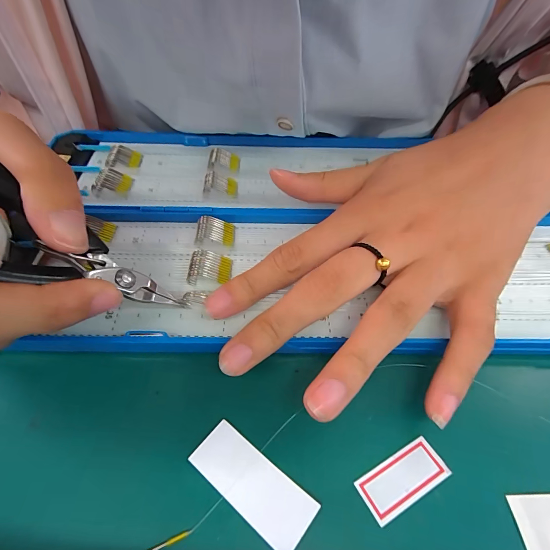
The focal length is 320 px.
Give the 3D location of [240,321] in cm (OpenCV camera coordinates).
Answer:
(-1.7, 2.3, 15.2)

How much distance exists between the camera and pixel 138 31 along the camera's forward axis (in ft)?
0.64

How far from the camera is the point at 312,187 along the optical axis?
0.18 meters

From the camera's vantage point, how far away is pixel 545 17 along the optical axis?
0.799 feet

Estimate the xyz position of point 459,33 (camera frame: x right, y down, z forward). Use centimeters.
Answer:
(10.7, -13.9, 20.2)

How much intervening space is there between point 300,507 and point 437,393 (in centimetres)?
6.4

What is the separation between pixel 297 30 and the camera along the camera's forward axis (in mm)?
154

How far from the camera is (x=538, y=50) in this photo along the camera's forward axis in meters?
0.27

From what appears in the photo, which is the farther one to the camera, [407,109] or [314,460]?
[407,109]

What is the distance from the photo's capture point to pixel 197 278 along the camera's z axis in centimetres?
16.6

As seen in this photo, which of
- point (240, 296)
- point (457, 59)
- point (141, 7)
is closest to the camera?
point (240, 296)

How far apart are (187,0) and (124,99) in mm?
98

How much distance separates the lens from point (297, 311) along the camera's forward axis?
0.423 ft

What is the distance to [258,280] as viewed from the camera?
0.492 ft

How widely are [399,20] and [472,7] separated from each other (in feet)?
0.13

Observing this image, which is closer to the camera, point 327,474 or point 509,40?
point 327,474

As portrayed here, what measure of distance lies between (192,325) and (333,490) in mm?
89

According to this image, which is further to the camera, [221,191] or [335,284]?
[221,191]

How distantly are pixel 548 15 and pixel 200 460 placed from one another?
352 mm

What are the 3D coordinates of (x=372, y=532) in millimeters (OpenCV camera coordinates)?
(33, 87, 105)

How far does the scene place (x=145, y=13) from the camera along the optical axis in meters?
0.18

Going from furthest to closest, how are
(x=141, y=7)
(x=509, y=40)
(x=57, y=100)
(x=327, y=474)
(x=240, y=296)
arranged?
1. (x=509, y=40)
2. (x=57, y=100)
3. (x=141, y=7)
4. (x=240, y=296)
5. (x=327, y=474)

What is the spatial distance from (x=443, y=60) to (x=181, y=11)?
0.517 feet
